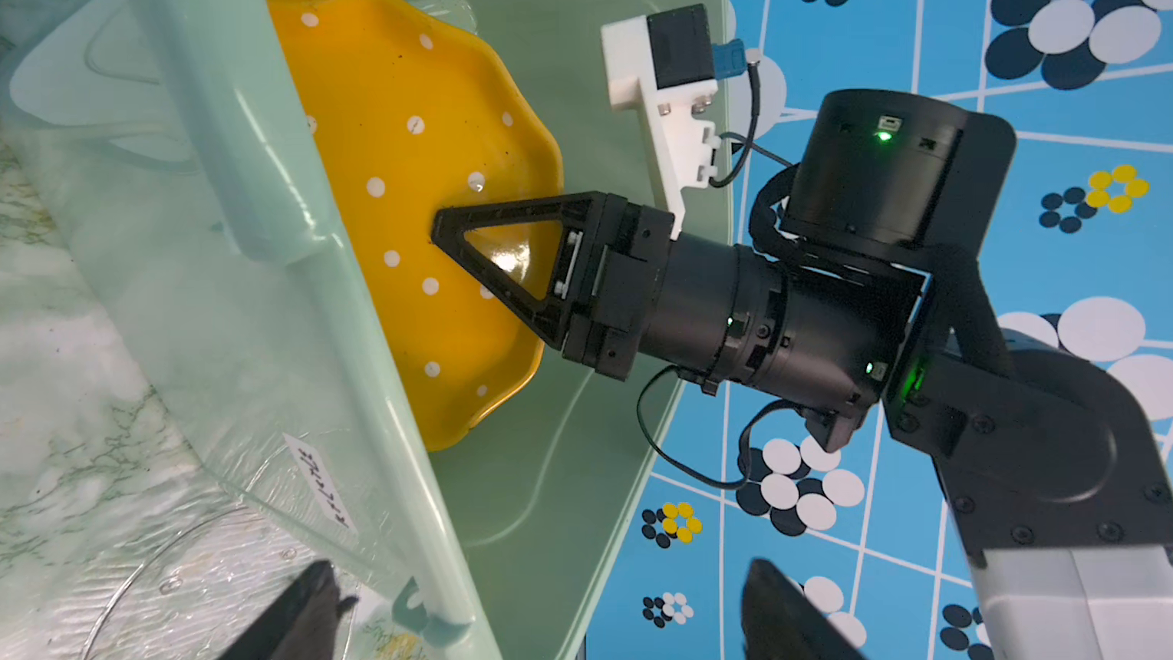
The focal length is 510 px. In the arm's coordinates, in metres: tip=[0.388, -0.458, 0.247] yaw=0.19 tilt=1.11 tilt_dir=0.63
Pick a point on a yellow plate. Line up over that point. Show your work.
Yellow plate: at (432, 136)
Going straight down, the gripper lands at: (25, 412)
Offset right in the image ~ 0.110 m
Offset up in the image ~ 0.107 m
Image right, in the arm's axes = (cos(yaw), sin(yaw)) = (cos(0.19), sin(0.19)) = (0.982, 0.189)
Image up, in the arm's axes = (-sin(yaw), cos(yaw)) = (-0.189, 0.982)
Move = offset right * image right + offset up * image up = 0.110 * (0.982, 0.189) + 0.107 * (-0.189, 0.982) = (0.088, 0.126) m
New position = tip + move = (0.388, -0.458) + (0.088, 0.126) = (0.476, -0.332) m
Distance to move = sqrt(0.088**2 + 0.126**2) = 0.154 m
Lined up already (within 0.02 m)? 0.154 >= 0.02, so no
